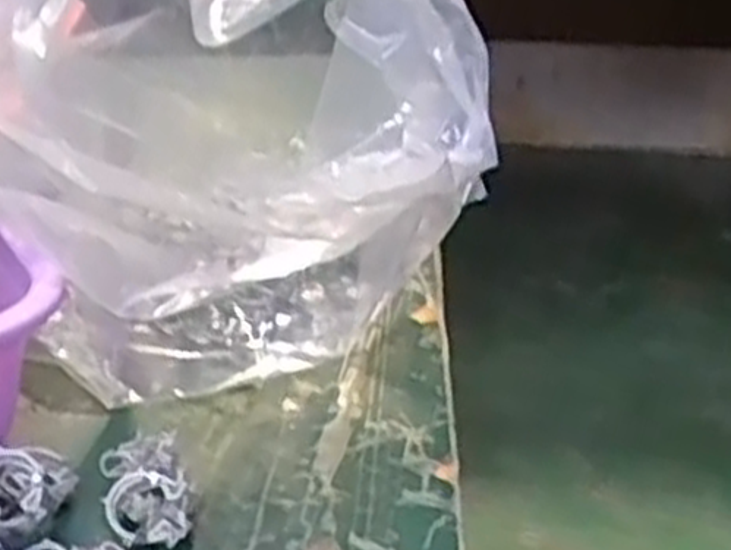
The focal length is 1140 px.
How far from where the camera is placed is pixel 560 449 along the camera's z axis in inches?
63.83

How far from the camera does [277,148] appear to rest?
0.608 m

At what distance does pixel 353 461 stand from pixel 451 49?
0.170 metres

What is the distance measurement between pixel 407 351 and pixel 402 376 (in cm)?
1.7

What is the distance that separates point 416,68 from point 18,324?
0.192 meters

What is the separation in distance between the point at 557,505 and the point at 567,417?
0.745 feet

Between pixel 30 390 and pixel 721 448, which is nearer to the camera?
pixel 30 390

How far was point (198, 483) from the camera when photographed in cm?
42.1

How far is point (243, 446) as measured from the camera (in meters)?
0.448

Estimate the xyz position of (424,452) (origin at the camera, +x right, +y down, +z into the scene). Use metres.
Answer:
(0.022, 0.068, 0.447)

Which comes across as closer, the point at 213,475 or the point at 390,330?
the point at 213,475

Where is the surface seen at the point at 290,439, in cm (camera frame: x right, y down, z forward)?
(-3.0, 6.5, 45.2)

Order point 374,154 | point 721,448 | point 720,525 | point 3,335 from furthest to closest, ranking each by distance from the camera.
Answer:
point 721,448
point 720,525
point 374,154
point 3,335

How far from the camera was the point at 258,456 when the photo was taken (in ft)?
1.450

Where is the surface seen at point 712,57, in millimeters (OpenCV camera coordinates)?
(683, -428, 2278)

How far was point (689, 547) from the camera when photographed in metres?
1.411

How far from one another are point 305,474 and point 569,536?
1.074 m

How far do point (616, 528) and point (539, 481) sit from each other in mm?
123

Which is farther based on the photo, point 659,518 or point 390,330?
point 659,518

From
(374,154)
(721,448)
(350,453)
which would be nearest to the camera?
(350,453)

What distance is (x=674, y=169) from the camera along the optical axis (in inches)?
78.11

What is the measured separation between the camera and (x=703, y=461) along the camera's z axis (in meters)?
1.649

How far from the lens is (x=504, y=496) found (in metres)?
1.489
